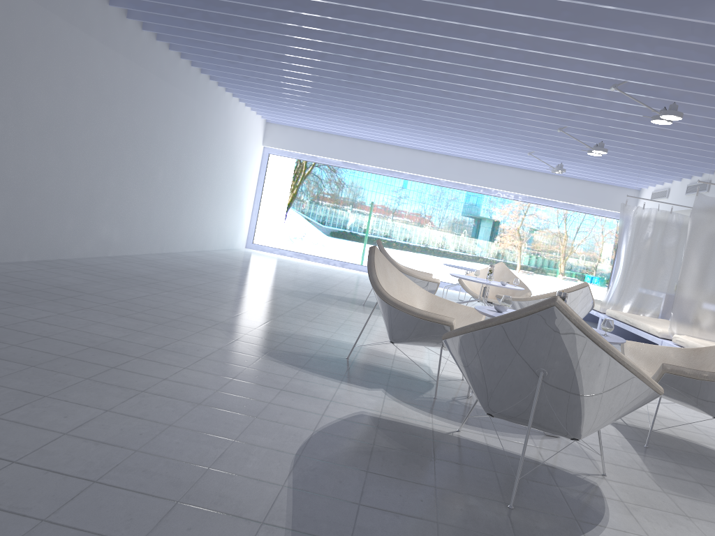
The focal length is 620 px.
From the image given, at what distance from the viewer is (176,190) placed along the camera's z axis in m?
8.28

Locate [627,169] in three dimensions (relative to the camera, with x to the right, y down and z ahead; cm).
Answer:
(413, -150, 947)

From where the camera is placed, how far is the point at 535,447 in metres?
2.93

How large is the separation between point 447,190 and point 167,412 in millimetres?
11381

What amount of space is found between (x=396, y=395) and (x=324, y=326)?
1789 mm

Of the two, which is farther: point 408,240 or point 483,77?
point 408,240

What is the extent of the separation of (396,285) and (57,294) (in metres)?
2.34

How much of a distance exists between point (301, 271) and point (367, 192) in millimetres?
4465

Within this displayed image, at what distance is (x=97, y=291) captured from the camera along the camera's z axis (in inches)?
183

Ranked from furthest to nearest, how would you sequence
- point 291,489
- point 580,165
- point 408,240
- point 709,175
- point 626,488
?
point 408,240 > point 580,165 > point 709,175 > point 626,488 > point 291,489

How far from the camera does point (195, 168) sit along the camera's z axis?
878 centimetres

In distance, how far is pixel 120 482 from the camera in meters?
1.80

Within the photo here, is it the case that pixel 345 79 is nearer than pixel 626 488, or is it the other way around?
pixel 626 488

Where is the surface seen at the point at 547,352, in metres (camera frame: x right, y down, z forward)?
(0.68, 0.30, 2.22)

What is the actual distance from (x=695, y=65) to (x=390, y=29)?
2.40 meters

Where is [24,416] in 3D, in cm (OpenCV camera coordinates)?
(-115, 51, 213)

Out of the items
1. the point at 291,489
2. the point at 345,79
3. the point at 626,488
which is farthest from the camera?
the point at 345,79

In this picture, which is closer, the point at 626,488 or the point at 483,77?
the point at 626,488

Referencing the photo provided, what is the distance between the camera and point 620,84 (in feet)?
17.2

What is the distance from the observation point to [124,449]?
6.64 feet

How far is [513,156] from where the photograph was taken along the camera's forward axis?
10.3 m

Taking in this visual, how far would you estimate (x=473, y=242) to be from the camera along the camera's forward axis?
43.5ft

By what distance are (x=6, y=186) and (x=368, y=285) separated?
543 cm
